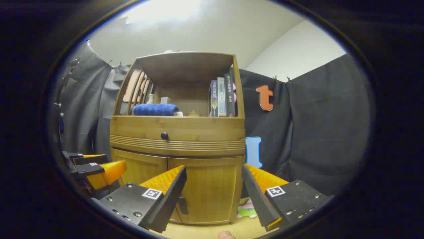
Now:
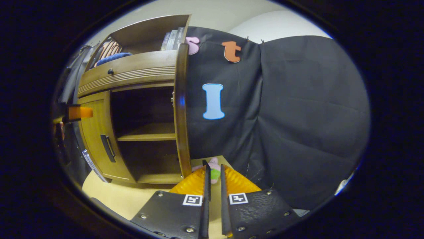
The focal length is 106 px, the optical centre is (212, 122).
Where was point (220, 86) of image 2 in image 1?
[259, 139]
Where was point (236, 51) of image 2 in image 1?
[269, 97]
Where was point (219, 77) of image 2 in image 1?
[257, 128]
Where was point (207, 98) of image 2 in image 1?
[248, 150]
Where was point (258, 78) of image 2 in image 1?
[289, 123]
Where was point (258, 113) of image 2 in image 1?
[289, 156]
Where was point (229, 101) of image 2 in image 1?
[266, 151]
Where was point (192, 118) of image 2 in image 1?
hidden
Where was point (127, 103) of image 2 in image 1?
hidden
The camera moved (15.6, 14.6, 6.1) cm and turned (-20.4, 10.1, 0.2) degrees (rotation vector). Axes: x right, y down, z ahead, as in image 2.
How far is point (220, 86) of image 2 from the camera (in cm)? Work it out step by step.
Same point in image 1: (259, 139)
Lens distortion: too large to triangulate
Estimated depth: about 72.8 cm
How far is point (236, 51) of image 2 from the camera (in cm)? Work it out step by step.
Same point in image 1: (269, 97)
Lens distortion: too large to triangulate
Estimated depth: about 71.8 cm
